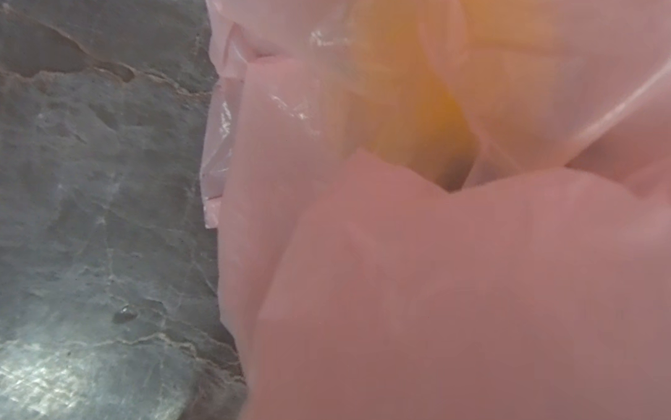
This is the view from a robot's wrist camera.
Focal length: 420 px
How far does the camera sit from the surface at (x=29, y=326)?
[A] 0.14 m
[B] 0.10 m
A
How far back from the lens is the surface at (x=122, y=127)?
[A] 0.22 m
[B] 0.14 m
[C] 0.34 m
B
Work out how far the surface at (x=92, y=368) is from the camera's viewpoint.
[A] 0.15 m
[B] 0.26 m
A
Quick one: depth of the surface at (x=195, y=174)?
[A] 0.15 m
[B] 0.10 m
A
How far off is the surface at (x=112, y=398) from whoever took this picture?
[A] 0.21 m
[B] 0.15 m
B
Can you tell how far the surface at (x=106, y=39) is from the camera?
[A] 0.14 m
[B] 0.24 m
A
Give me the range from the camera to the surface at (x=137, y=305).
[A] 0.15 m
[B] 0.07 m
A
